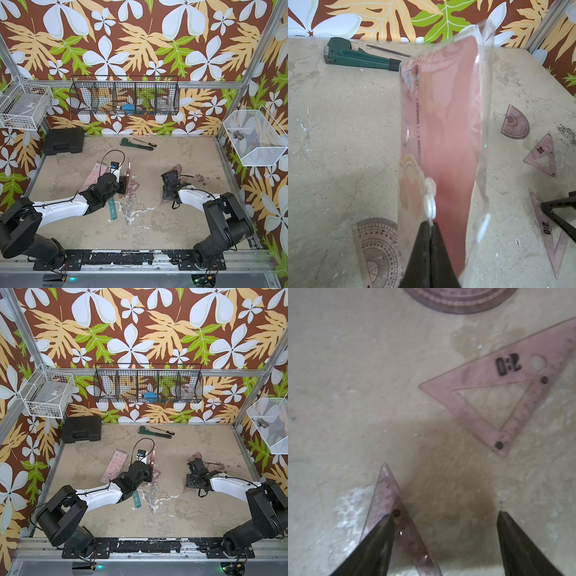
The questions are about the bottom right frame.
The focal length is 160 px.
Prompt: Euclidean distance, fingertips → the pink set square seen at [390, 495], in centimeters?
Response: That's about 3.7 cm.

